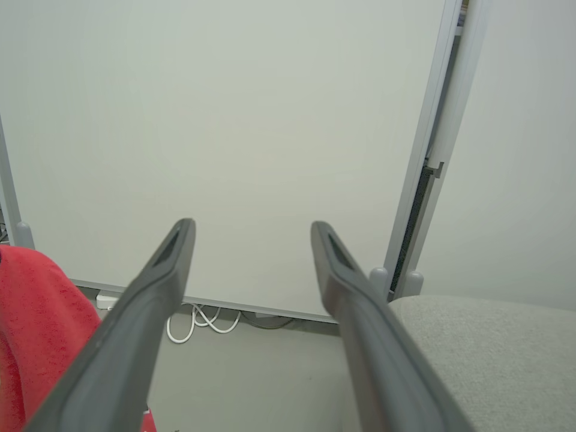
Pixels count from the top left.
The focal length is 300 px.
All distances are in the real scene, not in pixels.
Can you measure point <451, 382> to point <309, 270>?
18 in.
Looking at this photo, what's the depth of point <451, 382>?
12 in.
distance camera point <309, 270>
29 in.
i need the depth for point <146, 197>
27 in.
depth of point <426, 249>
28 in.
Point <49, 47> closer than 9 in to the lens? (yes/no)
No.
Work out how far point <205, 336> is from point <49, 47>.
31 in.
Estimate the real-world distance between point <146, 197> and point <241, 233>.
10 in.
